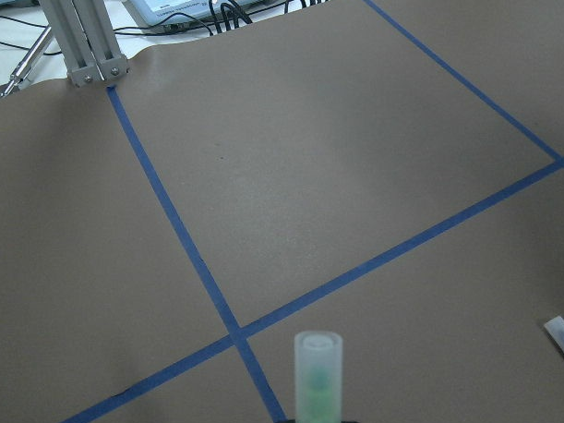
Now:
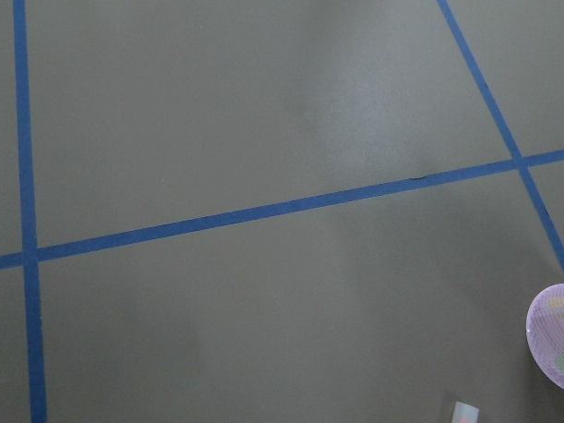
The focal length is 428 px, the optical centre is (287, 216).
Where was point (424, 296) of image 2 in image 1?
out of view
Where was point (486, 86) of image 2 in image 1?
[200, 260]
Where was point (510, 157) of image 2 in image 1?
[226, 333]
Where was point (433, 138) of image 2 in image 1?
[139, 337]
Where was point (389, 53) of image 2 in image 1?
[95, 255]
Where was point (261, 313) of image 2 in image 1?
out of view
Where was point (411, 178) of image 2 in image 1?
[112, 396]
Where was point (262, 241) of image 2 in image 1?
out of view
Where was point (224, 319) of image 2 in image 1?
out of view
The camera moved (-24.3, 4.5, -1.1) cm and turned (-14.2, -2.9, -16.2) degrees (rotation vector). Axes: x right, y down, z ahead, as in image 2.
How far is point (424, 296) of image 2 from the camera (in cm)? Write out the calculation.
Match in image 1: out of view, so can't triangulate
Depth ≈ 33.0 cm
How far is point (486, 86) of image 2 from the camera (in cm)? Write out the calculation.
Match in image 1: (200, 260)
Lens distortion: small
Without the rotation = (200, 260) rotated by (14.2, 2.9, 16.2) degrees = (227, 132)
Parallax in x = 227 − 486 = -259 px
Pixels from centre = 227 − 287 = -60 px
Depth = (focal length × move right − pixels from centre × move ahead) ÷ parallax = (428 × (-24.3) − (-60) × (-1.1)) ÷ (-259) = (-10400.4 − 66) ÷ (-259) = -10466.4 ÷ (-259) = 40.4 cm
